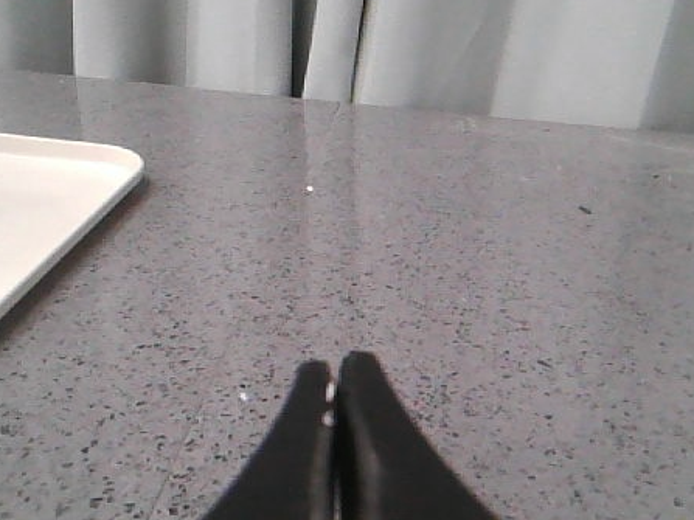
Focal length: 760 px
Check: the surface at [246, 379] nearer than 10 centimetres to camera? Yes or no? no
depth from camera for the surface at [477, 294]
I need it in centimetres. I'd estimate 35.1 centimetres.
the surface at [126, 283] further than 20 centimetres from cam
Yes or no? yes
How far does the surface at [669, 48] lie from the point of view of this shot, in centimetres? Around 59.1 centimetres.
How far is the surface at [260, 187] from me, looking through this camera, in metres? It's roughly 0.447 metres from the lens.
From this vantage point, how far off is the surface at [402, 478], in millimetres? About 81 millimetres.
